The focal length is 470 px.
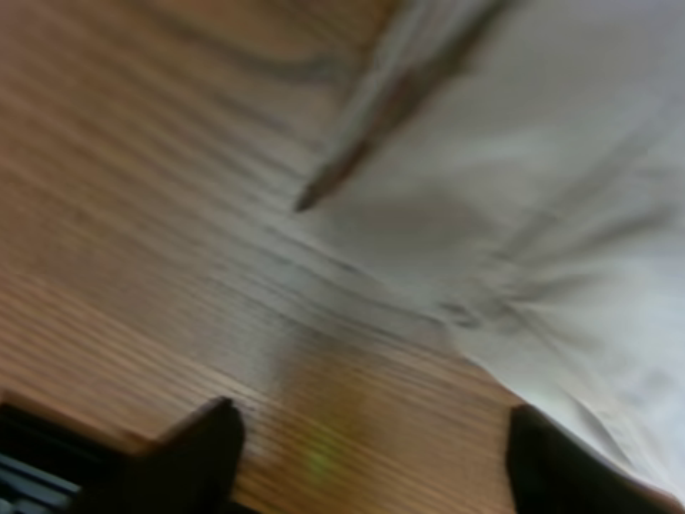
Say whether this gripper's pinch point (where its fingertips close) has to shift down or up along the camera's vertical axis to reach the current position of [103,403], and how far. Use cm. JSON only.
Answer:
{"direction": "down", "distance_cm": 2.8}

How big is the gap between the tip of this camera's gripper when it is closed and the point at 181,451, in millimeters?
39

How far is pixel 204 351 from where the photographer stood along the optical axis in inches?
6.77

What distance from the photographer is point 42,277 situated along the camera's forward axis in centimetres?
16.7

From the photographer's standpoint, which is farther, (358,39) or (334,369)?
(334,369)

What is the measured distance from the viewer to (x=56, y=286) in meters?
0.169

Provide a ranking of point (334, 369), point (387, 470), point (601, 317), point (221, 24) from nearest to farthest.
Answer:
1. point (221, 24)
2. point (601, 317)
3. point (334, 369)
4. point (387, 470)

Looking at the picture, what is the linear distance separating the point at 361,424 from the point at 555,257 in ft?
0.323

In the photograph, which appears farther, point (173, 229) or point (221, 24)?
point (173, 229)

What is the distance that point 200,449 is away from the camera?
0.244 feet

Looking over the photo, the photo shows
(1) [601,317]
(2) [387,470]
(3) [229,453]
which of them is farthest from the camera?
(2) [387,470]

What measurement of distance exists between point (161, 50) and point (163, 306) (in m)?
0.084

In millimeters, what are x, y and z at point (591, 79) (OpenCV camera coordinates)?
(55, -39, 98)

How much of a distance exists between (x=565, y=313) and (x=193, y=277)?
0.382ft

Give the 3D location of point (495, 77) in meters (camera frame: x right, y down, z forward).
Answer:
(0.035, -0.041, 0.103)

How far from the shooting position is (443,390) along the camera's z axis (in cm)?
15.9

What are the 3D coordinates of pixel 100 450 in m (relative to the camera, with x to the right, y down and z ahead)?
(-0.112, 0.090, 0.223)

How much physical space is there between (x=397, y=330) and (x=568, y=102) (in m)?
0.083

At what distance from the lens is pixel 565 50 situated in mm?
97

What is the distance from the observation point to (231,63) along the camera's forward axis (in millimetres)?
113

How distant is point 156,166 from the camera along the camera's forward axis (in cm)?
13.4

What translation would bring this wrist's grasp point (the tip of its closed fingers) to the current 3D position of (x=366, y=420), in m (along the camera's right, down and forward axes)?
(0.003, 0.028, 0.081)

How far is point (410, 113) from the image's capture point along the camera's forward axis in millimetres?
111

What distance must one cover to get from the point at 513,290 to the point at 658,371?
56 mm

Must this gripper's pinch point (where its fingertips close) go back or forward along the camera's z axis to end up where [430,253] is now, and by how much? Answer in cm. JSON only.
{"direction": "forward", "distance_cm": 3.6}

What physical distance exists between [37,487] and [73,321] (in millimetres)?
94

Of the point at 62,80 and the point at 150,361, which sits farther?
the point at 150,361
